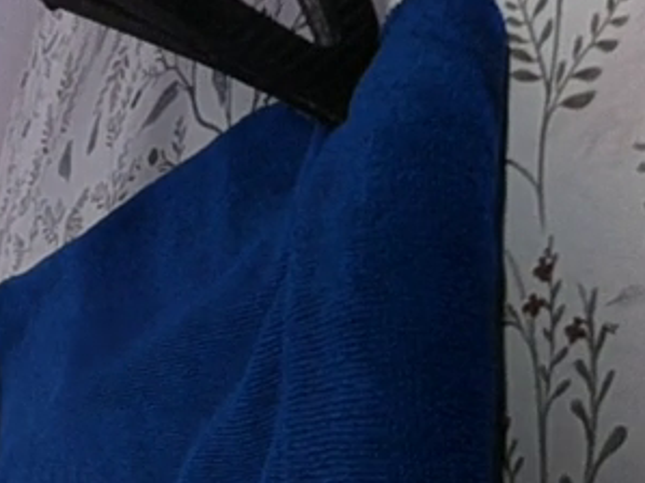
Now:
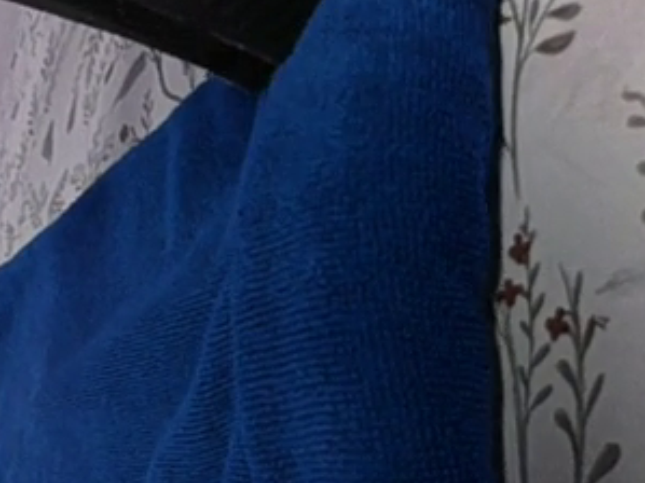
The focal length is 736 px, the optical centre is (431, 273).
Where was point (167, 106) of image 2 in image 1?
[202, 134]
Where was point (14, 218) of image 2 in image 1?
[24, 232]
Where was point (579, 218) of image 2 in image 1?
[595, 245]
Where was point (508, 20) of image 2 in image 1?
[537, 78]
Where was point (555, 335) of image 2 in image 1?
[573, 339]
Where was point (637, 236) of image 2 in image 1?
[643, 259]
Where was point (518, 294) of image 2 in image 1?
[541, 306]
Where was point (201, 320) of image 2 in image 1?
[245, 326]
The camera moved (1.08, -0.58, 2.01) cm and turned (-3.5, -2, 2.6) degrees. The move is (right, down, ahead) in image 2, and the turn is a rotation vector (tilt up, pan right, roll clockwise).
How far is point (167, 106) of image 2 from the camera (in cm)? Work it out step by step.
Same point in image 1: (202, 134)
Lens distortion: too large to triangulate
Depth by eye ~ 21.4 cm
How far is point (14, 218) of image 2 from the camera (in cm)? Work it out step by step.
Same point in image 1: (24, 232)
Lens distortion: too large to triangulate
Depth by eye ~ 36.6 cm
